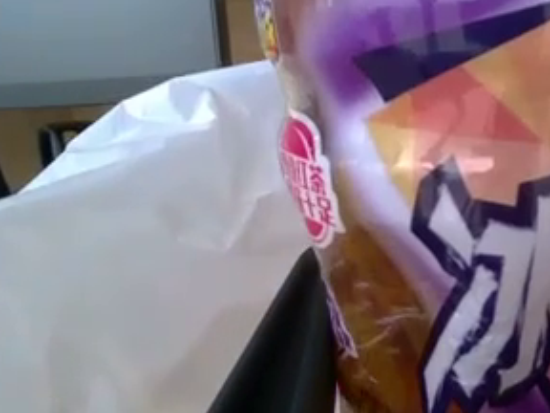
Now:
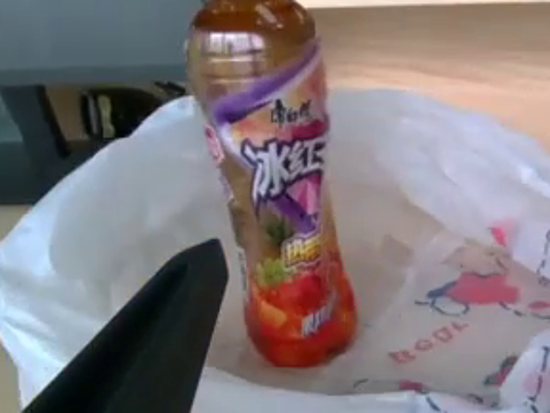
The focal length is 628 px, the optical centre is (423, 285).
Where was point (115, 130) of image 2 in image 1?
hidden
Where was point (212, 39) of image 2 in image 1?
out of view
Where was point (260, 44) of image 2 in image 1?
out of view
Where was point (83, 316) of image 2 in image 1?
out of view
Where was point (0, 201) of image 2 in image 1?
out of view
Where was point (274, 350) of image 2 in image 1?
out of view
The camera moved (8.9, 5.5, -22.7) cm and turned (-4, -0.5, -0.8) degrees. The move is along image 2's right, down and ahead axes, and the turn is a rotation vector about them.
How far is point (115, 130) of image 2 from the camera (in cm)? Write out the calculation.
Same point in image 1: hidden, so can't triangulate
Depth ~ 80.2 cm
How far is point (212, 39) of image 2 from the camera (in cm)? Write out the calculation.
Same point in image 1: out of view, so can't triangulate
Depth ~ 27.7 cm
